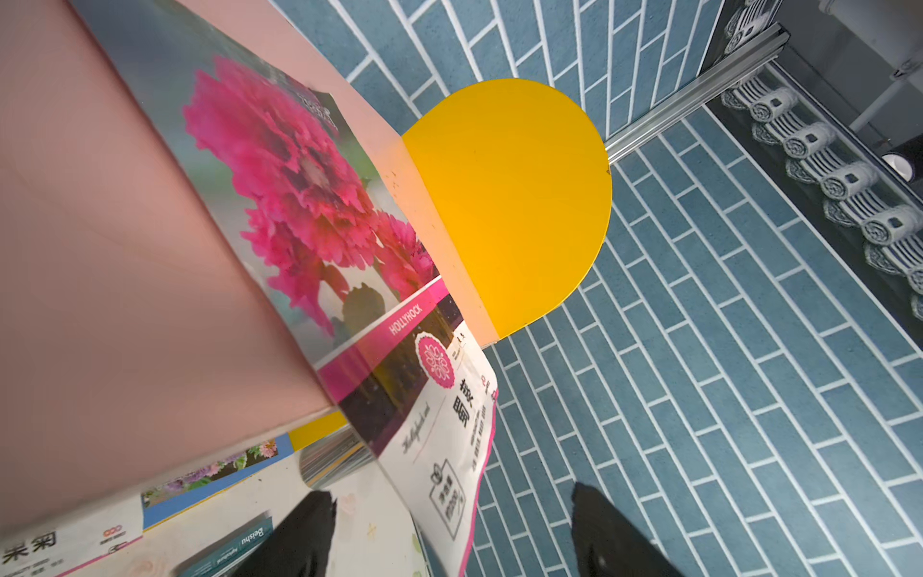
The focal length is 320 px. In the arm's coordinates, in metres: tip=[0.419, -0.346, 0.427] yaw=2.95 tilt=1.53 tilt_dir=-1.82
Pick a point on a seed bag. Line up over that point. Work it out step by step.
Seed bag: pixel (309, 199)
Spot straight below the gripper: (442, 496)
Offset right in the image ≈ -0.082 m
Offset up in the image ≈ 0.060 m
Image right, in the arm's axes = (cos(yaw), sin(yaw)) = (cos(2.95), sin(2.95)) = (-0.982, 0.190)
Image up, in the arm's axes = (-sin(yaw), cos(yaw)) = (-0.190, -0.982)
Move = offset right × image right + offset up × image up = -0.082 × (-0.982, 0.190) + 0.060 × (-0.190, -0.982) = (0.069, -0.074) m
Goal = tip + move = (0.419, -0.346) + (0.069, -0.074) = (0.488, -0.420) m
Length of the move = √(0.069² + (-0.074)²) = 0.101 m
Lined up before the move (within 0.02 m)? 0.101 ≥ 0.02, so no
